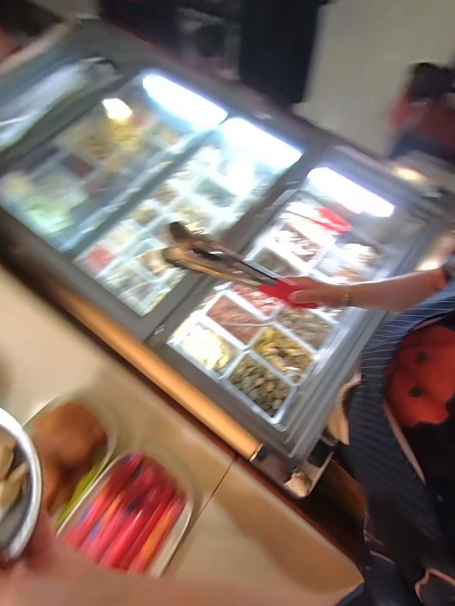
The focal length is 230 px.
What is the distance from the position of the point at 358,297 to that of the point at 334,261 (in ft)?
1.709

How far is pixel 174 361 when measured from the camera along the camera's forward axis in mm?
560

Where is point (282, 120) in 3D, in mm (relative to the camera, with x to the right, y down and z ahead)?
(186, -597, 807)

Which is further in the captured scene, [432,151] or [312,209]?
[432,151]

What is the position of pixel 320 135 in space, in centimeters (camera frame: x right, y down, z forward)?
(28.4, -49.8, 72.5)

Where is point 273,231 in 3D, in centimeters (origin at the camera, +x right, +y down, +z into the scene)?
(17.8, -26.2, 87.8)

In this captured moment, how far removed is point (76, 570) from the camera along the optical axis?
0.192m

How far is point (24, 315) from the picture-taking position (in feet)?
1.565

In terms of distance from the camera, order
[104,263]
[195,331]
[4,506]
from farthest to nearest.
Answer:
[104,263]
[195,331]
[4,506]

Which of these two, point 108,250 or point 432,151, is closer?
point 108,250

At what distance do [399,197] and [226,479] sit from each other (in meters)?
0.838

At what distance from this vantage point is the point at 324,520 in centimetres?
56.3

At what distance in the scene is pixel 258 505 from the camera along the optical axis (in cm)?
33.1

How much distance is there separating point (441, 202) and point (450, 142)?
0.948 meters

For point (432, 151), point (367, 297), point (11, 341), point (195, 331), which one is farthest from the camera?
point (432, 151)

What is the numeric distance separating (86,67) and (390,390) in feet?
4.907

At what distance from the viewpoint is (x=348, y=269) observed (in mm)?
848

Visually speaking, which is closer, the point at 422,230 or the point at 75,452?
the point at 75,452

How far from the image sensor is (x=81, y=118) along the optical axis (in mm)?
1044

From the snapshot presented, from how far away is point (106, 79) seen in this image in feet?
3.443

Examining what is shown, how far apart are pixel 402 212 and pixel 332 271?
0.262m

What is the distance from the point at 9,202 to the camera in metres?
0.882

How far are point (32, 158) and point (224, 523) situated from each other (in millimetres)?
1304
